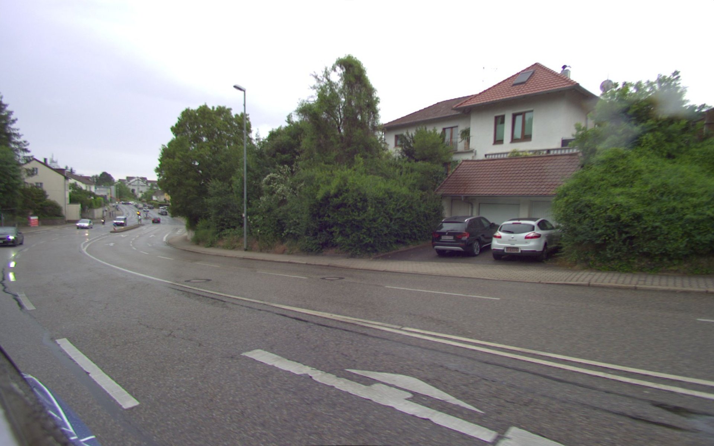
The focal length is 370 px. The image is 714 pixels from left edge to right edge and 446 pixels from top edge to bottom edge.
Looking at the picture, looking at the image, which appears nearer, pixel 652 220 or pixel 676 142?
pixel 652 220

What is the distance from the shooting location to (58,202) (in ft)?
243

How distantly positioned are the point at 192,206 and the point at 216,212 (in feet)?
16.8

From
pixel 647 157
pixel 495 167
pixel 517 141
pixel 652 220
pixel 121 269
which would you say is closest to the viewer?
pixel 652 220

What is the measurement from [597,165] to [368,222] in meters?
8.81

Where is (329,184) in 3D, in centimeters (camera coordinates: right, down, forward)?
(-110, -183, 1869)

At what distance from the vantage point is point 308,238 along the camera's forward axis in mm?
19475

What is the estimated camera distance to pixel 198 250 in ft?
87.0

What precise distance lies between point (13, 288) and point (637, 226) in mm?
16600

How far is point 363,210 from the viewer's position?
54.4 feet

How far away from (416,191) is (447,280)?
849 centimetres

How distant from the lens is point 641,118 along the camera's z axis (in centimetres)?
1259

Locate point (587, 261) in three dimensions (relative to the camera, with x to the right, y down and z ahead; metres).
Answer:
(7.14, 1.17, 11.21)

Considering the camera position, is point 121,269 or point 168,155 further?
point 168,155

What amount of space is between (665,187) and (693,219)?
3.51 feet

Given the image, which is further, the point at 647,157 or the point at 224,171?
the point at 224,171

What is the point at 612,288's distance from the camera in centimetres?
885

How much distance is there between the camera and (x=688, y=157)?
1152 centimetres

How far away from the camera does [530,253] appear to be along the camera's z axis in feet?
41.8

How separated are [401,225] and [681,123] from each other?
10.7 metres

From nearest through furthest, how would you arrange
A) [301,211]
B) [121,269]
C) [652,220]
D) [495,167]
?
1. [652,220]
2. [121,269]
3. [495,167]
4. [301,211]

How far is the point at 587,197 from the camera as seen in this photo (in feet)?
37.1

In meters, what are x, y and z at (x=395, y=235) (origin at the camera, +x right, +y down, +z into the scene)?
(2.15, 0.66, 18.17)
